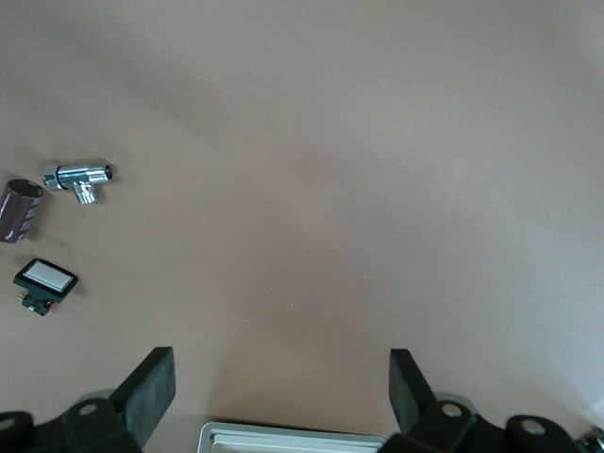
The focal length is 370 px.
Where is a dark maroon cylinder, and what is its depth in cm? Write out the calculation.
Location: (19, 209)
Endpoints: (4, 241), (28, 180)
Apparent size = sqrt((28 - 4)^2 + (241 - 180)^2) = 66 px
Physical size ≈ 6.7 cm
Distance = focal length * physical size / apparent size = 370 * 6.7 / 66 = 37.6 cm
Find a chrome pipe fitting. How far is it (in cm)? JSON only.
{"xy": [80, 179], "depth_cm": 35.3}
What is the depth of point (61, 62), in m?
0.325
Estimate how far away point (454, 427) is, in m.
0.097
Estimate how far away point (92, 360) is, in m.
0.467
